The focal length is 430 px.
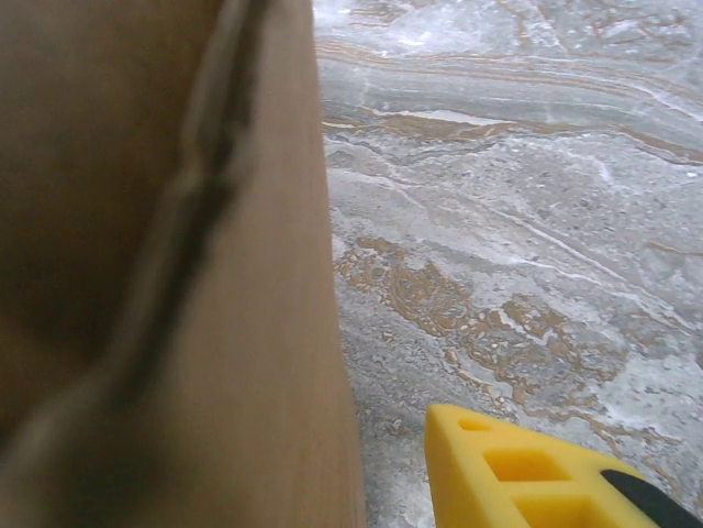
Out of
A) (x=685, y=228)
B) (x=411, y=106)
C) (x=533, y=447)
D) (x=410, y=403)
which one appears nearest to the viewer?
(x=533, y=447)

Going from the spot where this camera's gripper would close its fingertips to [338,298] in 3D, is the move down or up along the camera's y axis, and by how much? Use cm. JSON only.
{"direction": "up", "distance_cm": 2.1}

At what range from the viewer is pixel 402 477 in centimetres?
15.5

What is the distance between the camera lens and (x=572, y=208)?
0.196 metres

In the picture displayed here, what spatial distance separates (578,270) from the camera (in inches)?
7.22

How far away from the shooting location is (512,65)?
0.766 feet

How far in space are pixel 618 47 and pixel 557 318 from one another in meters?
0.166

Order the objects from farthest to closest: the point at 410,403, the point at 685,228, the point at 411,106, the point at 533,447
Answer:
the point at 411,106 → the point at 685,228 → the point at 410,403 → the point at 533,447

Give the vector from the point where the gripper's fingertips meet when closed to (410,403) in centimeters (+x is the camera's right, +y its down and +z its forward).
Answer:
(2.1, 1.8, 7.2)

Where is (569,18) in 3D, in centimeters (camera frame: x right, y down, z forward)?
(12.6, -14.3, 24.6)

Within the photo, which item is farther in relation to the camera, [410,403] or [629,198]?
[629,198]

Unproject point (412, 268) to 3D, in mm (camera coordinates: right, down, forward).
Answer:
(26, 2, 188)

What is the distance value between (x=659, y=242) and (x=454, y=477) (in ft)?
0.563

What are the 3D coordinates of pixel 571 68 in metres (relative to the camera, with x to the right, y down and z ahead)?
(0.119, -0.106, 0.230)

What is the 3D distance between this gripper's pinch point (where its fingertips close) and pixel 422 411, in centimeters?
7.8

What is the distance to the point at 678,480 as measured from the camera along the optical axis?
0.150m

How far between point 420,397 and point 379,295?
0.045m

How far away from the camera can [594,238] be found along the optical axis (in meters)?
0.189

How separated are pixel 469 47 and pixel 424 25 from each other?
1.23 inches

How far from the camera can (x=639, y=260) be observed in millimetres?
183

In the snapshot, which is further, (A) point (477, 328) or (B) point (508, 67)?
(B) point (508, 67)

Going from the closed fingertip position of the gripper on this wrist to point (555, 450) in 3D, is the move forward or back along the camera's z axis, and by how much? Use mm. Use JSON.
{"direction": "back", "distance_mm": 24}

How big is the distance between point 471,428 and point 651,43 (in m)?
0.259

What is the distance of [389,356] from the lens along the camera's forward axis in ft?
0.568

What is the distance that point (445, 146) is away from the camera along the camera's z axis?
8.42 inches

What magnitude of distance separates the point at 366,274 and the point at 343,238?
2.1 centimetres

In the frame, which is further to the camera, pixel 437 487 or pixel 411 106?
pixel 411 106
